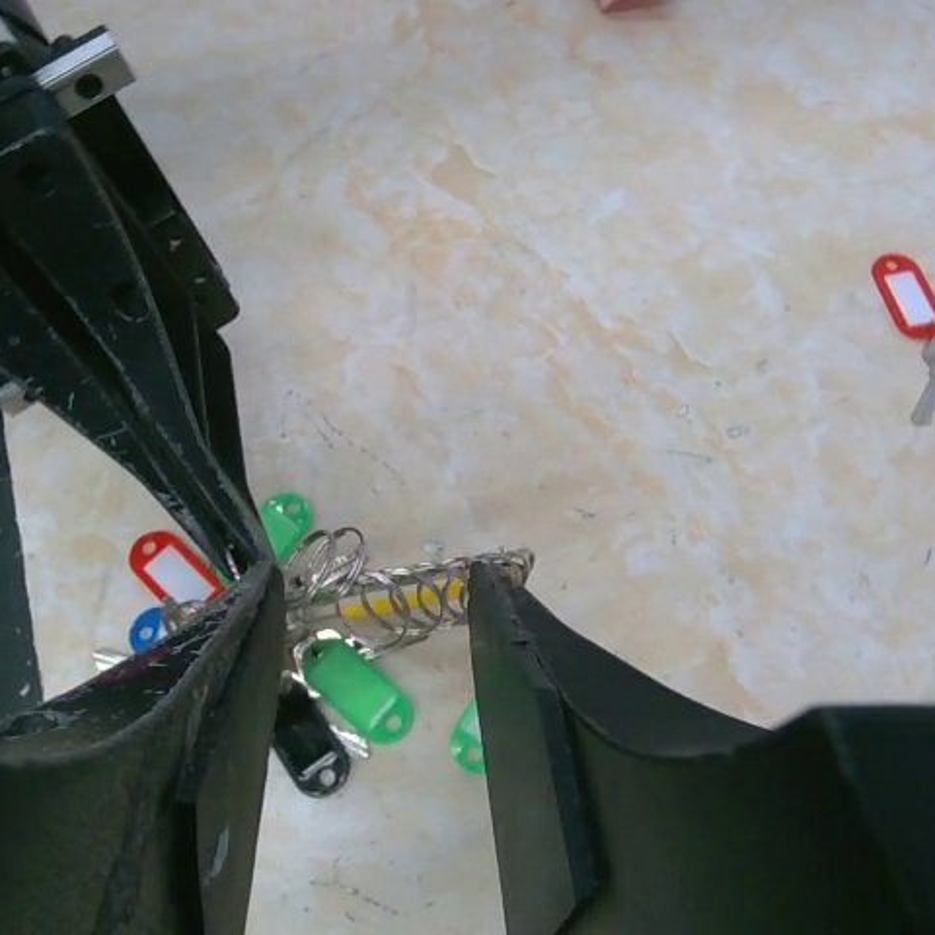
After rotating the image 180 degrees, does the red-tagged key at (904, 291) appear to the left of the green-tagged key at (351, 682)? yes
If you covered the right half of this photo with your hand, would most of the green tag at (287, 511) still be visible? yes
As the camera sees it, on which side, left or right, is the red-tagged key at (904, 291) free to be touched without a sideways swipe also catching the green-tagged key at (351, 682)? right
Suppose the image is mirrored across its vertical midline. Is the green tag at (287, 511) then left or right of centre? right
